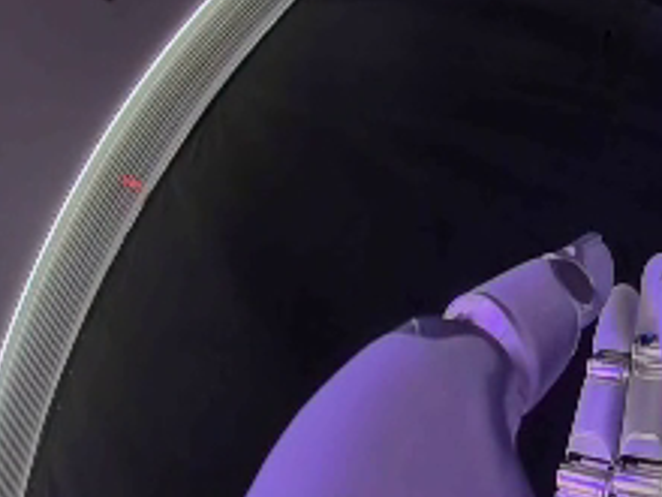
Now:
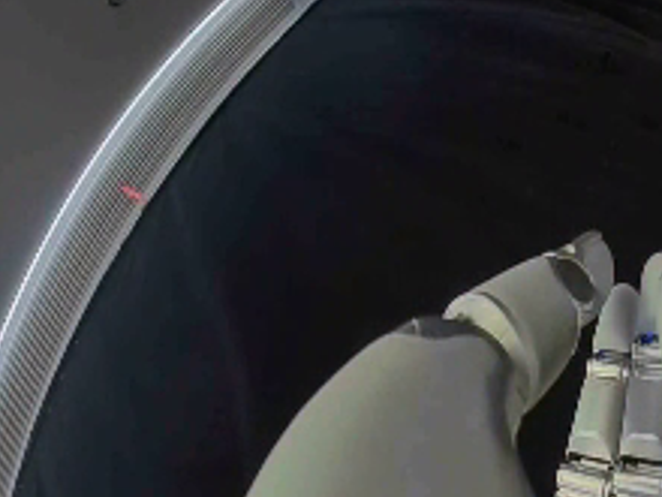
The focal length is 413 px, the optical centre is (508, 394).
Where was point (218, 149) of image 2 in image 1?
[218, 136]
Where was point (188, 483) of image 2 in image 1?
[200, 469]
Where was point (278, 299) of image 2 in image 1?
[285, 280]
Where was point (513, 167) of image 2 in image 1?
[517, 136]
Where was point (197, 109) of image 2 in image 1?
[194, 99]
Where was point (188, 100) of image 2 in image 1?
[185, 90]
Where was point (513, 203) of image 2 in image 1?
[519, 171]
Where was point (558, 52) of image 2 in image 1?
[558, 21]
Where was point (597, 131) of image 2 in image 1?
[601, 97]
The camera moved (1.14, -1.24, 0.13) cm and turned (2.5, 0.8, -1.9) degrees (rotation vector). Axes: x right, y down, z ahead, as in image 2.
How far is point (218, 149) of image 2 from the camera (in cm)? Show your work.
Same point in image 1: (218, 136)
Lens distortion: too large to triangulate
Depth ~ 93.8 cm
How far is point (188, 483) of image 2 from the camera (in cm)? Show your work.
Same point in image 1: (200, 469)
Lens distortion: too large to triangulate
Depth ~ 66.4 cm
